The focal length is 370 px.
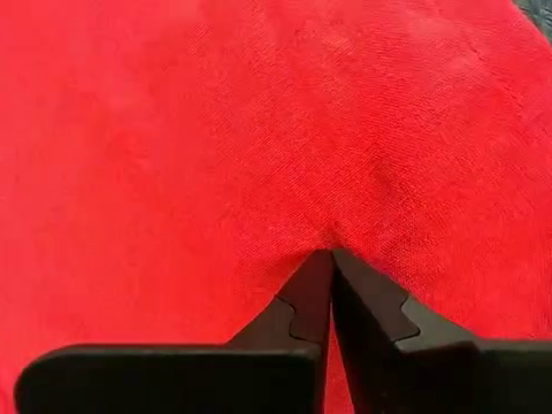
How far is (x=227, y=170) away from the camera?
0.378 feet

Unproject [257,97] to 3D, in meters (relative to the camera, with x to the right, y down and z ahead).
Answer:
(-0.005, -0.032, 0.111)

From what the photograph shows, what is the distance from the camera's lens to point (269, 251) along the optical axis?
4.41 inches

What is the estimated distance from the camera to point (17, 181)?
0.456ft

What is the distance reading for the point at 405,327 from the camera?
0.202 ft

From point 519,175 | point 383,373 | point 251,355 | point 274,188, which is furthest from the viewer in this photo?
point 274,188

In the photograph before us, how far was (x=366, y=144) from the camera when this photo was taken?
0.103 m

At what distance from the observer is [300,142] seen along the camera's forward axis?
0.108m

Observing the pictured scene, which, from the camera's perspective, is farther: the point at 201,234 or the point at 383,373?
the point at 201,234

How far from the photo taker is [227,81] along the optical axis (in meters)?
0.114

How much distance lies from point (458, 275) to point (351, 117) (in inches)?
2.03

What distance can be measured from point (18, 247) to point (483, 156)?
0.155 metres

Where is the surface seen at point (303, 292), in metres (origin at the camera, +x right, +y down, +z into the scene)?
(0.006, 0.017, 0.076)

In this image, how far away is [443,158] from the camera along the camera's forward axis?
96 millimetres

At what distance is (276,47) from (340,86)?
0.073ft

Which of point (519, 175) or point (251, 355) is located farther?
point (519, 175)

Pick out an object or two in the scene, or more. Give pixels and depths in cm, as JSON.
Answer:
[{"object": "napkin", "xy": [335, 230], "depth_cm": 10.6}]

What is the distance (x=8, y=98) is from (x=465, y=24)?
150 millimetres
